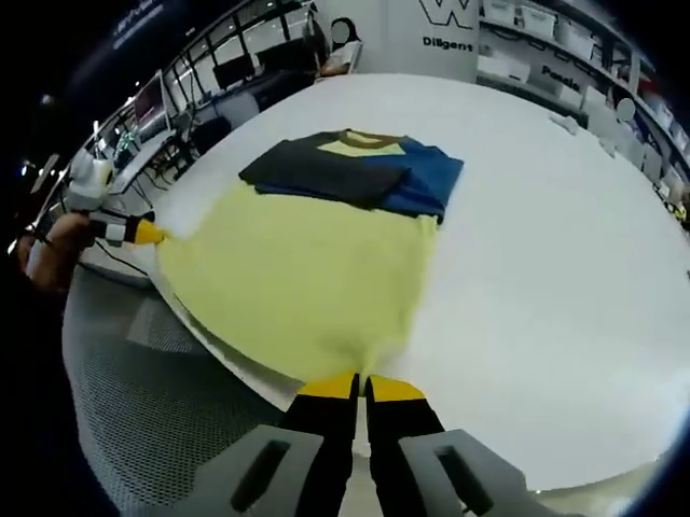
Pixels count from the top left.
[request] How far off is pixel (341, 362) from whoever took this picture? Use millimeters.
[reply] Close to 171 millimeters.
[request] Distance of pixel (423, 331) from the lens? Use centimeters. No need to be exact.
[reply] About 19 centimeters from the camera.
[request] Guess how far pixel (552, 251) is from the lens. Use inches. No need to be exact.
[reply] 8 inches, roughly.
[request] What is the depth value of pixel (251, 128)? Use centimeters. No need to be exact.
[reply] That's 55 centimeters.
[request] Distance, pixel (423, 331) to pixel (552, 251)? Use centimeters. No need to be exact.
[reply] Estimated: 20 centimeters.
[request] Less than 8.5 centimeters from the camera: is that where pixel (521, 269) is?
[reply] No.
